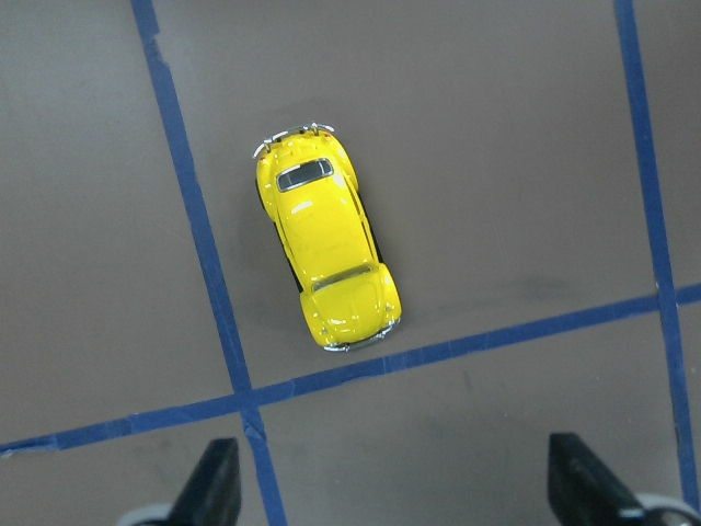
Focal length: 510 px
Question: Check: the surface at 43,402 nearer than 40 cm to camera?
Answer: Yep.

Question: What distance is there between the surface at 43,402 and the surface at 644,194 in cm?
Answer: 34.0 cm.

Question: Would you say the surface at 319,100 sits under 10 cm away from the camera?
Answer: Nope.

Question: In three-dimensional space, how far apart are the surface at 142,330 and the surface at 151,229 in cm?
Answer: 5.3 cm.

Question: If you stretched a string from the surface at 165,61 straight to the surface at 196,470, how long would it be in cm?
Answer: 20.5 cm.

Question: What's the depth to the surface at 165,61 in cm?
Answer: 25.3 cm.

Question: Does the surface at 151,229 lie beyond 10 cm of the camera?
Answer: Yep.

